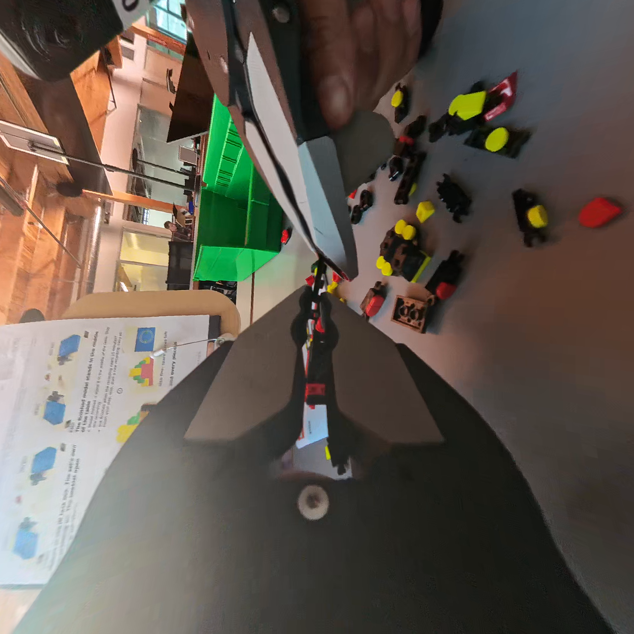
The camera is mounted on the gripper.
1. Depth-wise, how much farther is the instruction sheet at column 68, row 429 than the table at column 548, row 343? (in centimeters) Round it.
22
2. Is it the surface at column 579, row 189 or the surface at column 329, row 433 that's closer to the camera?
surface at column 579, row 189
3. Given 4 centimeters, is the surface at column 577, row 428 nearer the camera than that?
no
